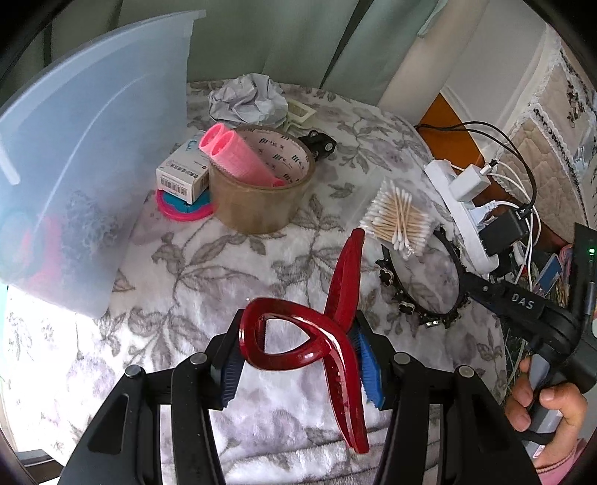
I'd like the distance from the camera to pixel <161, 101>. Report lengths in centimetres. Leave out the unit. 15.1
does pixel <134, 237> exceed 7 cm in distance from the camera Yep.
State how much farther from the camera pixel <389, 265> is than the small white box seen at <182, 176>. Report lengths in centimetres. Leave out the unit. 3.3
How distant is pixel <369, 138> from the small white box seen at <182, 176>? Report lengths in centimetres. Leave out the unit. 27.4
Find the distance between pixel <262, 218> and the camera. Report lengths in centimetres. Leave out the unit. 17.5
What depth would a depth sensor at the camera report for pixel <266, 247>? Report lengths in centimetres. Leave out the unit. 19.0
From this vantage point, how far off is pixel <328, 79>? Report lengths in centimetres. Leave out the unit. 31.6
